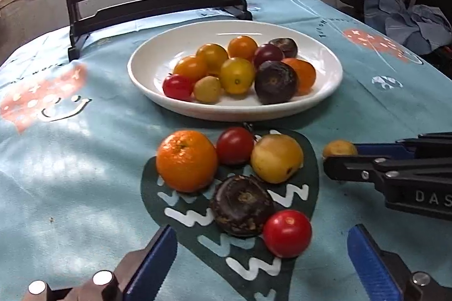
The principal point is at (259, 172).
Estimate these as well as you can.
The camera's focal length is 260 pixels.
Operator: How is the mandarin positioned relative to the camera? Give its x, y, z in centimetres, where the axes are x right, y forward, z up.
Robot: (-5.0, 16.8, -0.3)
